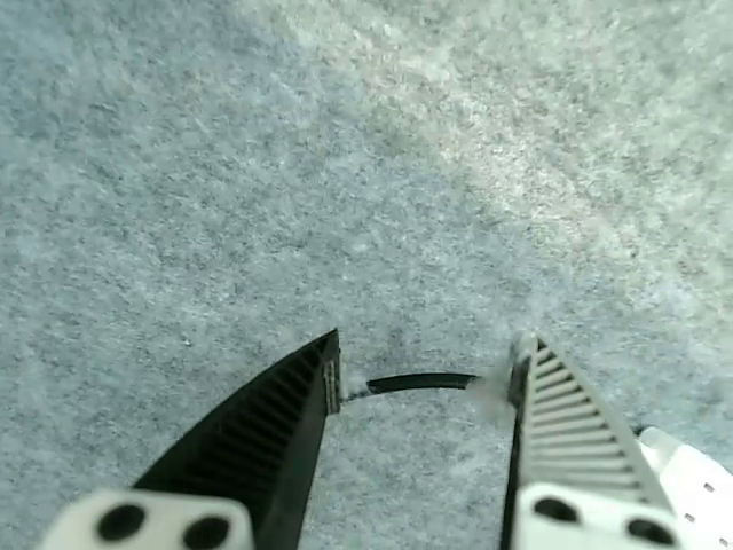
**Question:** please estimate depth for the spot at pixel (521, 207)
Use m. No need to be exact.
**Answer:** 0.14 meters.

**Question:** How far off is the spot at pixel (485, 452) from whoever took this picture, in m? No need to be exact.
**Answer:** 0.19 meters.

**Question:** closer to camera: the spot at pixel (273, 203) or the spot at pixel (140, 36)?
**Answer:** The spot at pixel (140, 36).

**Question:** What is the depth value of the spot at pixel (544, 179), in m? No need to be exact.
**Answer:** 0.14 meters.

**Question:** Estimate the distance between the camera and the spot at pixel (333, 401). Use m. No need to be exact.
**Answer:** 0.12 meters.

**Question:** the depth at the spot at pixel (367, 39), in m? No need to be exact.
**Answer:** 0.12 meters.

